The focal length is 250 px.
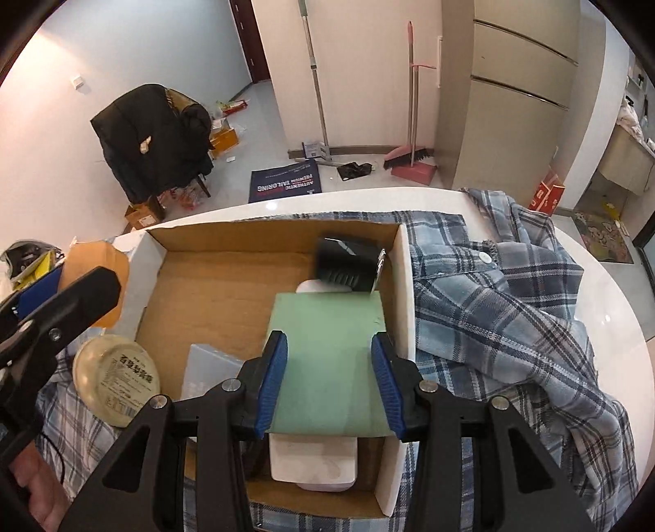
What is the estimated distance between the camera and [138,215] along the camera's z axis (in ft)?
4.370

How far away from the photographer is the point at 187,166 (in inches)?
43.46

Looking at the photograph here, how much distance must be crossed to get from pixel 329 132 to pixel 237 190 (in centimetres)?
67.3

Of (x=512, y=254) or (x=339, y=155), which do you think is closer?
(x=512, y=254)

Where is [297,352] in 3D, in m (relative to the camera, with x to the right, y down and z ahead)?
(-0.016, 0.042, 0.130)

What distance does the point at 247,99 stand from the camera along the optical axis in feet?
8.517

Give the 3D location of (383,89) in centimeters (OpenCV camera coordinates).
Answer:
(30.7, -99.1, 106.6)

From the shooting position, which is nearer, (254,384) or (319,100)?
(254,384)

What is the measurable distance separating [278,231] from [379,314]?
0.095 meters

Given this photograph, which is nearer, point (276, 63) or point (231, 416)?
point (231, 416)

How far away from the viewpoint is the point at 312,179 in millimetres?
1396

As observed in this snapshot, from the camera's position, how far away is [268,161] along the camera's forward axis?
5.214 ft

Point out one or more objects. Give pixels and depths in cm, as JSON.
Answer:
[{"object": "plaid shirt", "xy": [504, 311], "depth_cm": 13.7}]

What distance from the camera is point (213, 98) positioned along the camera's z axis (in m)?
2.262

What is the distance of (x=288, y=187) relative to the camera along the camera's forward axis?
1.381m

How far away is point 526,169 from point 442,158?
0.480 metres

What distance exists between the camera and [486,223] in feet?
0.683

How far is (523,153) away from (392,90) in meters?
0.753
